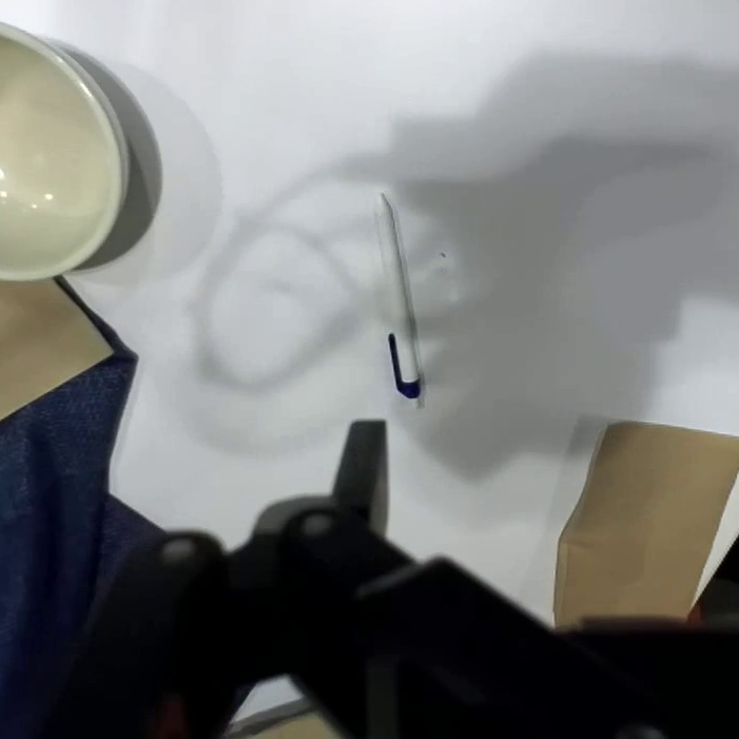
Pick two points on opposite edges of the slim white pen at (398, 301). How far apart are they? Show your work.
Real size: about 12.8 cm
Edges: (388, 202), (408, 398)
Size in pixels = sqrt((408 - 388)^2 + (398 - 202)^2) = 197 px
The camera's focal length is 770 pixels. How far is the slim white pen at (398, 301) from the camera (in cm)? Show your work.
Distance = focal length * real size / size in pixels = 770 * 12.8 / 197 = 50.0 cm
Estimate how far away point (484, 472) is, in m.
0.544
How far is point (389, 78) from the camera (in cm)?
43.0
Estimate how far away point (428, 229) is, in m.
0.467
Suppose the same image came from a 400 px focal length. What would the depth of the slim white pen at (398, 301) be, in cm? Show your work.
Distance = focal length * real size / size in pixels = 400 * 12.8 / 197 = 26.0 cm
